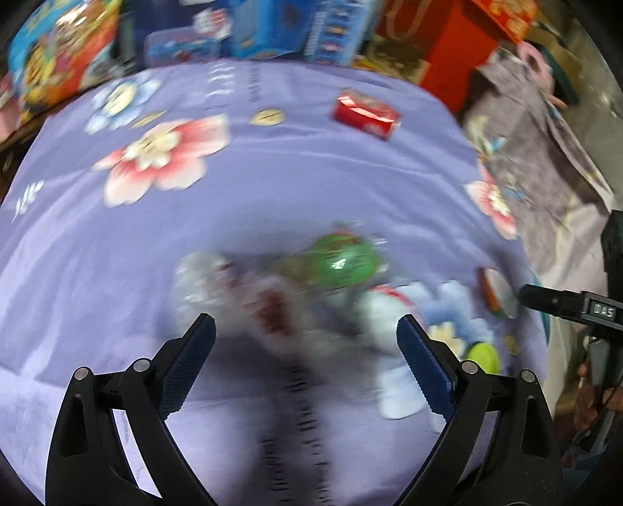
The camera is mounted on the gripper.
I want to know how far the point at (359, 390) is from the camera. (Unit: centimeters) Looks like 15.4 centimeters.
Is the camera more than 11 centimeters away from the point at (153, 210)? Yes
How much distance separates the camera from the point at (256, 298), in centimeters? It's 17.4 centimeters away.
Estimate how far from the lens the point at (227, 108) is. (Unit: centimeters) It's roughly 28.8 centimeters from the lens.
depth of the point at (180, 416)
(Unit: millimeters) About 116 millimeters from the camera.
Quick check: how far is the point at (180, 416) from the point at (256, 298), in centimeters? The distance is about 10.7 centimeters.
